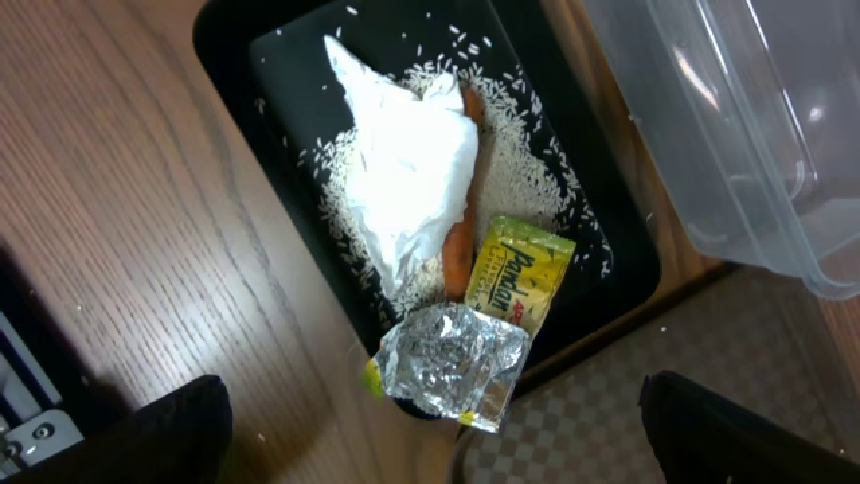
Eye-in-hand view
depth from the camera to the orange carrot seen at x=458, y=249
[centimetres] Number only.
27.4

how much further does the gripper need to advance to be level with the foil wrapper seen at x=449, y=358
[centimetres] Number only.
13.2

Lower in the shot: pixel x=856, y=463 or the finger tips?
pixel x=856, y=463

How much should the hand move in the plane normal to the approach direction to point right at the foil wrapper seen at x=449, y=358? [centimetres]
right: 1.0 and down: 10.3

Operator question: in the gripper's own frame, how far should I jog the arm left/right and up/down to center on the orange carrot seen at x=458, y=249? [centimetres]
right: 1.7 and down: 5.2

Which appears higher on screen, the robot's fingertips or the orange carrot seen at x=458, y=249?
the orange carrot seen at x=458, y=249

